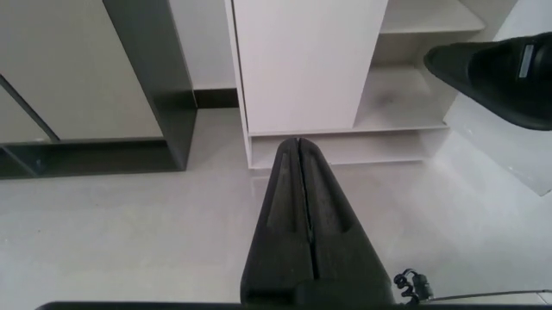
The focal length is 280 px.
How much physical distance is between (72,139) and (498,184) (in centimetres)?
107.4

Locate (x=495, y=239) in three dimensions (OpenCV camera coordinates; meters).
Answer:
(0.518, 0.191, 0.654)

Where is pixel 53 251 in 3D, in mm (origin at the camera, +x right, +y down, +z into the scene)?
(-504, 211, 640)

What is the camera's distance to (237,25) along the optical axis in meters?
0.47

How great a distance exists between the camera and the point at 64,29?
46.5 cm

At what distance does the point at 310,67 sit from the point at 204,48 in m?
0.38

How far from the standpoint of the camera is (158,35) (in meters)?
0.62

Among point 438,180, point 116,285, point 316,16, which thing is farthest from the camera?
point 438,180

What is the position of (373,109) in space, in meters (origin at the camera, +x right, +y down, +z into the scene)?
(0.250, -0.123, 0.710)

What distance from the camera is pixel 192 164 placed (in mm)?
789

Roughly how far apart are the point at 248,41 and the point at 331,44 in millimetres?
149

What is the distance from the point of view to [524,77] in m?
0.38

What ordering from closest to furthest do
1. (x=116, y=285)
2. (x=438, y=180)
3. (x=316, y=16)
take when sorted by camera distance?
1. (x=316, y=16)
2. (x=116, y=285)
3. (x=438, y=180)

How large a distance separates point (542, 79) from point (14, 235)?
105.6 cm

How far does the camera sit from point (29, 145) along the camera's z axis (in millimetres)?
708

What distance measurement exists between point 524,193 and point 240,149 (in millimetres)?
761

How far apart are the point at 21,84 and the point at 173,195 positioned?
1.240ft

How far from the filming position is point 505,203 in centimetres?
71.0

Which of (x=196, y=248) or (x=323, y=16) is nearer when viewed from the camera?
(x=323, y=16)

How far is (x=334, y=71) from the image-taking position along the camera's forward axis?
551mm

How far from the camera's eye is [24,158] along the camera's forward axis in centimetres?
70.0

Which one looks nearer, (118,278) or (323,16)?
(323,16)

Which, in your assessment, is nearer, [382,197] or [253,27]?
[253,27]
